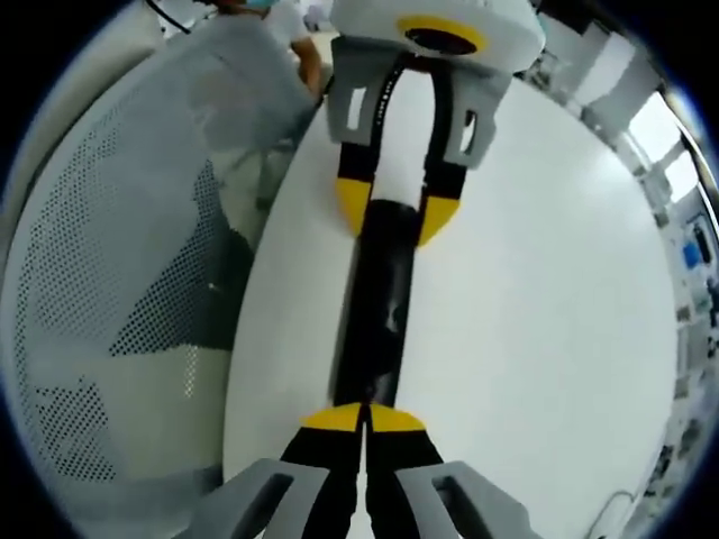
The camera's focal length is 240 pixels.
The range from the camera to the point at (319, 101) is 22.1 cm.
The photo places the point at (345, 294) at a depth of 16.4 cm.
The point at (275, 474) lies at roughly 4.8 cm from the camera.
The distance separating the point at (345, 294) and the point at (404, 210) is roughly 7.6 cm.
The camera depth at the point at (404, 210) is 16.8 cm.
